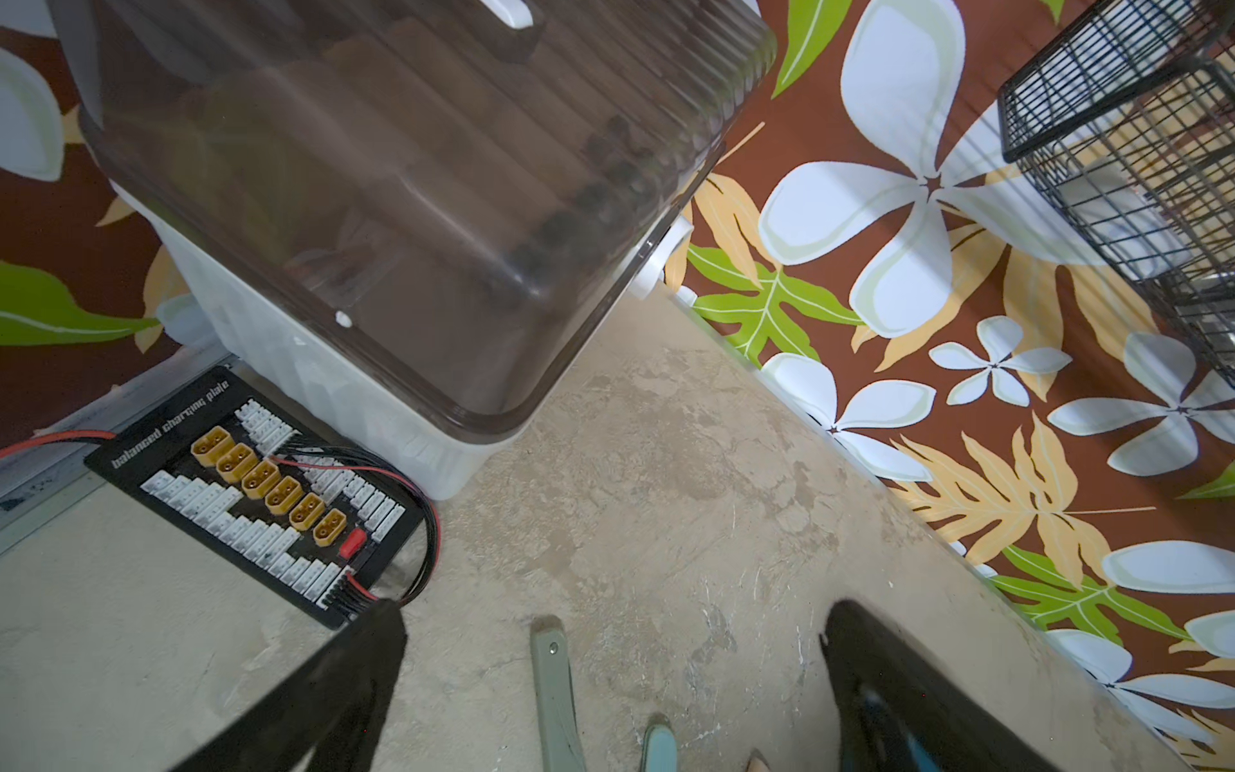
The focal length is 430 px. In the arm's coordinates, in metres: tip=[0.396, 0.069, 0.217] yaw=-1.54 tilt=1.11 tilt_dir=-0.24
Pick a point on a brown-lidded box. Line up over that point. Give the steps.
Brown-lidded box: at (401, 200)
Spot straight below the gripper: (447, 658)
Gap right in the picture ≈ -0.066 m
Gap up in the picture ≈ 0.087 m
Picture right, in the arm's axes = (cos(yaw), sin(yaw)) = (cos(-1.54), sin(-1.54)) = (0.031, -1.000)
Picture up, in the arm's axes = (-sin(yaw), cos(yaw)) = (1.000, 0.031)
Move = gap right * picture right + gap up * picture up = -0.066 * (0.031, -1.000) + 0.087 * (1.000, 0.031) = (0.085, 0.069) m
New position = tip + move = (0.396, 0.069) + (0.085, 0.069) = (0.481, 0.138) m
Length of the move = sqrt(0.085^2 + 0.069^2) = 0.109 m
Lined up to begin with (within 0.02 m)? 0.109 >= 0.02, so no
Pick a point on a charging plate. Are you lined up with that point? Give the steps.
Charging plate: at (255, 494)
Spot straight below the gripper: (447, 658)
Gap right in the picture ≈ -0.112 m
Gap up in the picture ≈ 0.065 m
Picture right, in the arm's axes = (cos(yaw), sin(yaw)) = (cos(-1.54), sin(-1.54)) = (0.031, -1.000)
Picture up, in the arm's axes = (-sin(yaw), cos(yaw)) = (1.000, 0.031)
Move = gap right * picture right + gap up * picture up = -0.112 * (0.031, -1.000) + 0.065 * (1.000, 0.031) = (0.062, 0.114) m
New position = tip + move = (0.396, 0.069) + (0.062, 0.114) = (0.458, 0.183) m
Length of the move = sqrt(0.062^2 + 0.114^2) = 0.130 m
Lined up (within 0.02 m)? 0.130 >= 0.02, so no
